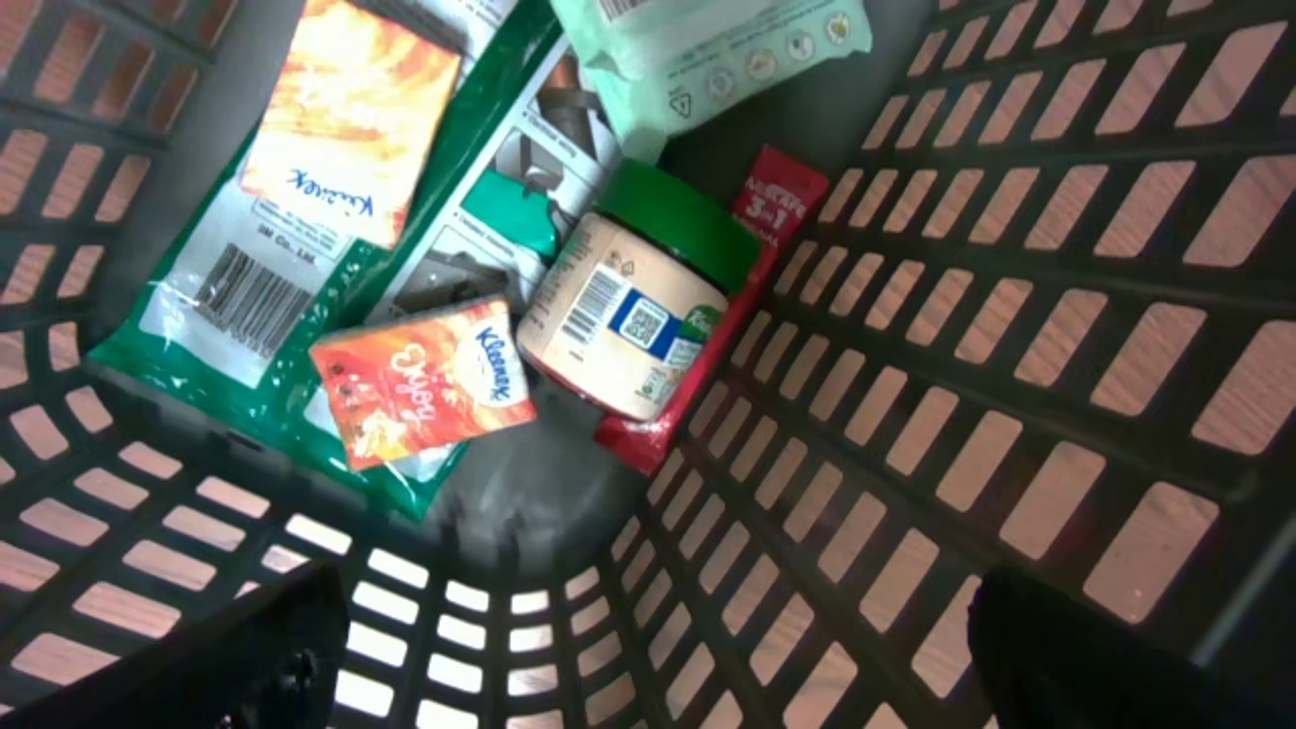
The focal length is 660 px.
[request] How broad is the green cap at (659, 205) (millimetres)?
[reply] approximately 22 mm
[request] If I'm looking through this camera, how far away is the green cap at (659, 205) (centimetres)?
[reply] approximately 23.3 cm
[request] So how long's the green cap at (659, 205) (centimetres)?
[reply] approximately 6.2 cm
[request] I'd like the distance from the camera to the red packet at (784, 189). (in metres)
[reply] approximately 0.294 m
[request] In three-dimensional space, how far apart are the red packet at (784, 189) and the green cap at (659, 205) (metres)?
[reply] approximately 0.086 m
